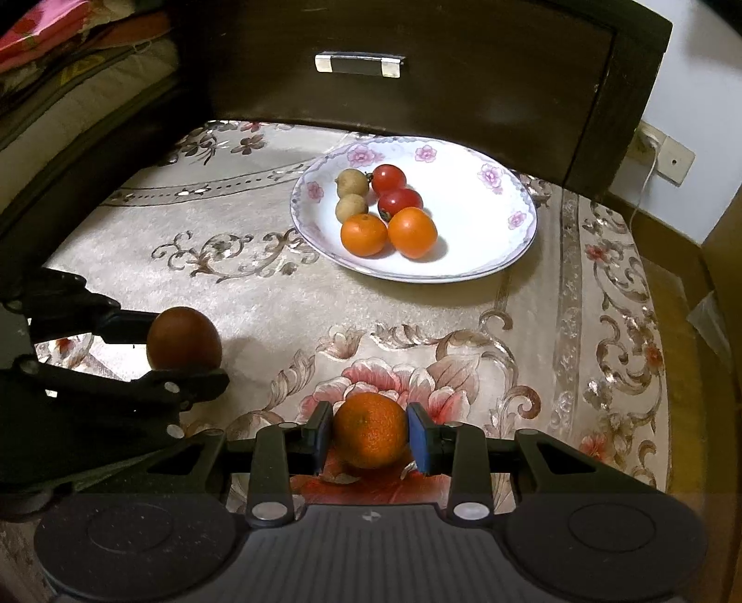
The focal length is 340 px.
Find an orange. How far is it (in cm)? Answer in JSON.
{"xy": [369, 426], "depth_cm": 12.4}
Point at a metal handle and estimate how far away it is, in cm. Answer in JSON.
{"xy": [361, 63], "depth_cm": 25.7}
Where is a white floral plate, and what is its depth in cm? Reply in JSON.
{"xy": [480, 208], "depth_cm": 26.1}
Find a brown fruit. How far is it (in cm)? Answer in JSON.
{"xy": [181, 337], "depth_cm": 14.7}
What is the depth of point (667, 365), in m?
0.488
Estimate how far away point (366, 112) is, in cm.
31.8
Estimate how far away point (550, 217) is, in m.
0.272
